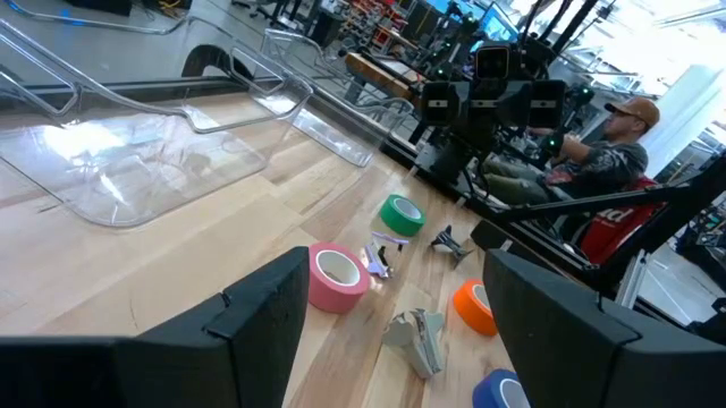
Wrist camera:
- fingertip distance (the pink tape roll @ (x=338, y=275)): 22.4 centimeters
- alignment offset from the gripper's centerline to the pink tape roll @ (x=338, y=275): 3.5 centimeters left / 11.3 centimeters down
